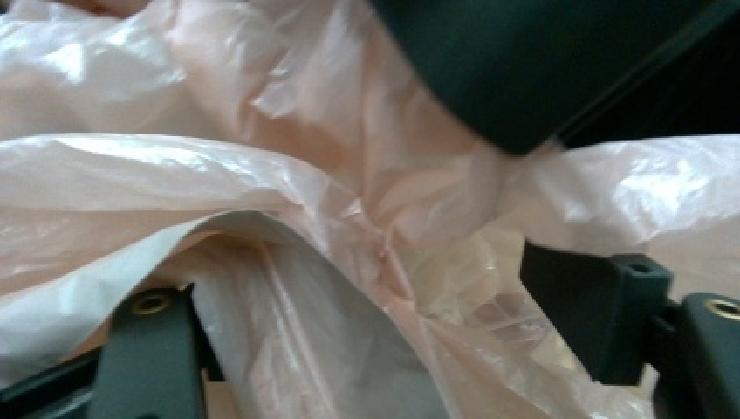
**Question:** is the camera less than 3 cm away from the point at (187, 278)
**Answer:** no

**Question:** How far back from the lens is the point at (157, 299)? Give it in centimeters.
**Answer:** 6.7 cm

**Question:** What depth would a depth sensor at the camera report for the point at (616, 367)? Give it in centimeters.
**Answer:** 7.2 cm

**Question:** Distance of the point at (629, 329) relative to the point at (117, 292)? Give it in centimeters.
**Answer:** 9.5 cm

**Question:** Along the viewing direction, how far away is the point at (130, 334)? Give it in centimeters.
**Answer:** 5.9 cm

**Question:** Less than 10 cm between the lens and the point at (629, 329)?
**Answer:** yes

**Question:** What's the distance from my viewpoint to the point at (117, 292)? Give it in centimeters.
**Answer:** 6.9 cm

